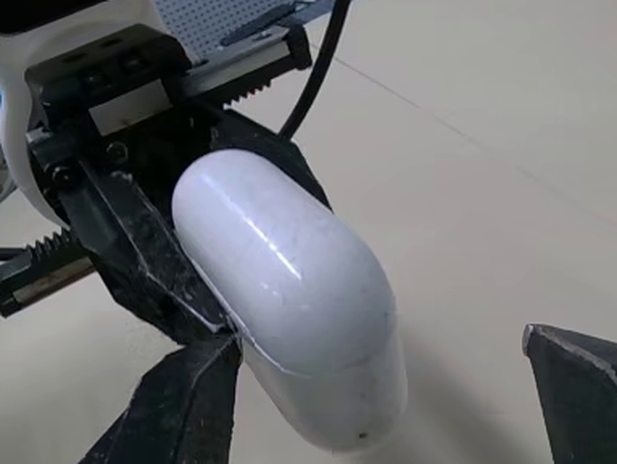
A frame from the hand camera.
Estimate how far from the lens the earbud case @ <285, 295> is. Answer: 85 mm
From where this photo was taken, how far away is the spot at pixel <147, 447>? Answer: 67 mm
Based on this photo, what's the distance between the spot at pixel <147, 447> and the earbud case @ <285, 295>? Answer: 27 mm
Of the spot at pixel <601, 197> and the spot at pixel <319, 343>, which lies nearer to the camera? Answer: the spot at pixel <319, 343>
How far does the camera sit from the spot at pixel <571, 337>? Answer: 90 mm
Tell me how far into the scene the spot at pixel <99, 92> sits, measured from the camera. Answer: 157 mm
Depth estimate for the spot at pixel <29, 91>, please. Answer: 161 mm
